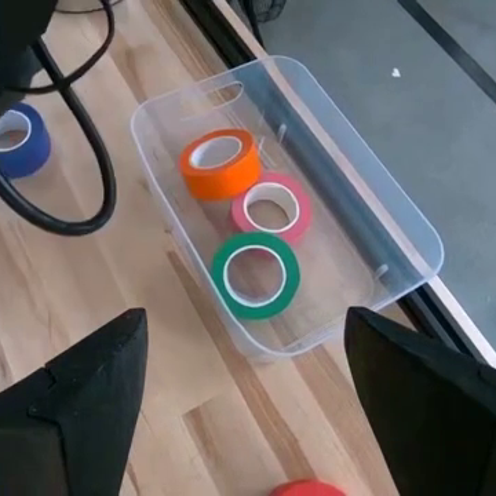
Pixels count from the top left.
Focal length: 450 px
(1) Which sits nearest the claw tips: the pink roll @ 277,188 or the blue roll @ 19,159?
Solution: the pink roll
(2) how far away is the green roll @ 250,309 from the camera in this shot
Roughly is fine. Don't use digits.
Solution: three hundred six millimetres
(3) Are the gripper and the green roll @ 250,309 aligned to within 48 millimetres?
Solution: no
